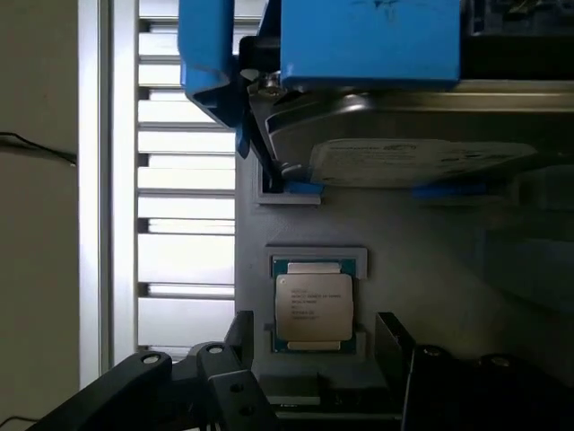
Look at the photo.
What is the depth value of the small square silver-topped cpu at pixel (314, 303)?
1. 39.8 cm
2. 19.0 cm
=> 2.
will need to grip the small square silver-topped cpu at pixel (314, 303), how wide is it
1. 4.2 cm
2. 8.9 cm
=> 1.
